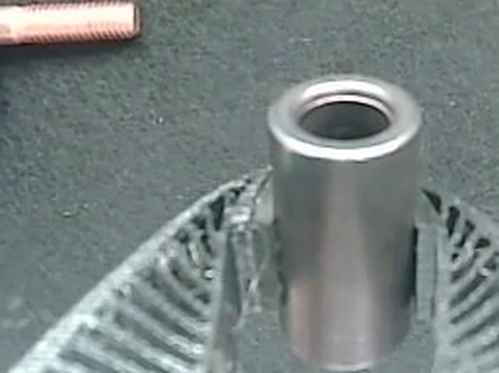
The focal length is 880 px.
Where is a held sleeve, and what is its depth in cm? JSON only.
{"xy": [346, 234], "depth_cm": 11.2}
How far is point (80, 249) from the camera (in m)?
0.227
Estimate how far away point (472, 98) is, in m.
0.223
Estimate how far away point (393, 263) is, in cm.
11.8
